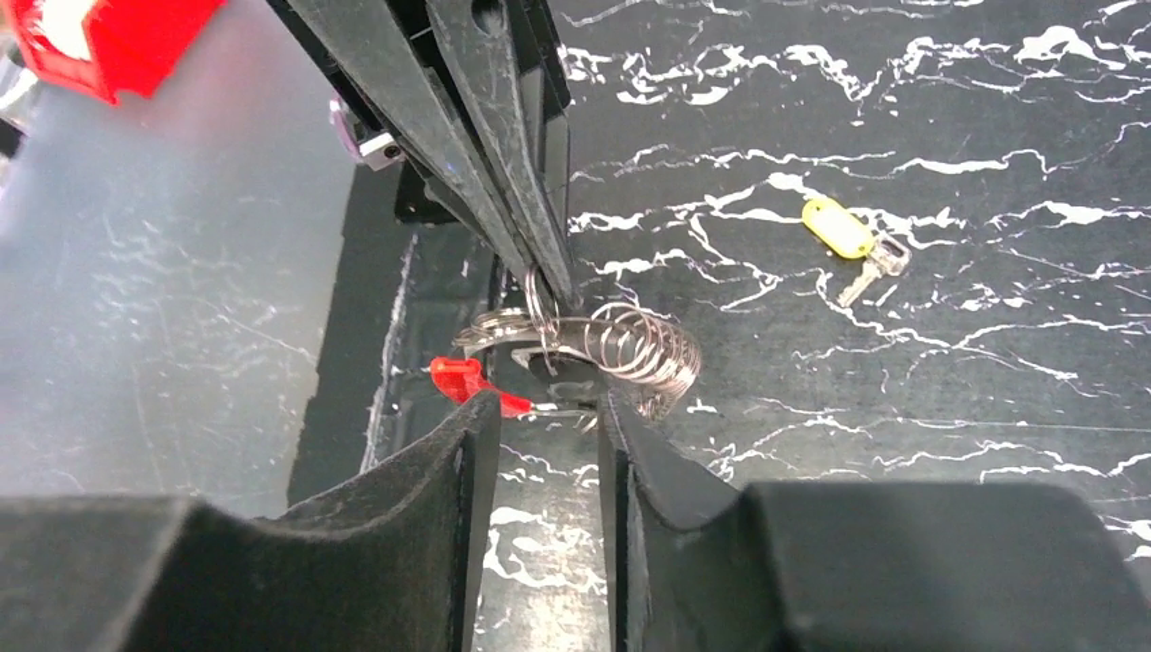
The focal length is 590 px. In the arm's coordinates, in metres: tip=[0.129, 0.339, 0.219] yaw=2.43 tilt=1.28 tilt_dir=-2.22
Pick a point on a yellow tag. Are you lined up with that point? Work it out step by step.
Yellow tag: pixel (836, 227)
Going straight down, the gripper lands at: (631, 500)
Gap right in the image ≈ 0.134 m
Gap up in the image ≈ 0.154 m
Image right, in the arm's axes = (cos(yaw), sin(yaw)) = (cos(2.43), sin(2.43)) = (-0.757, 0.653)
Image up, in the arm's axes = (-sin(yaw), cos(yaw)) = (-0.653, -0.757)
Move = gap right × image right + gap up × image up = 0.134 × (-0.757, 0.653) + 0.154 × (-0.653, -0.757) = (-0.202, -0.029) m
Target = tip + move = (0.129, 0.339) + (-0.202, -0.029) = (-0.073, 0.310) m
Distance to move = √((-0.202)² + (-0.029)²) = 0.204 m
Lined up (within 0.02 m)? 0.204 ≥ 0.02, so no
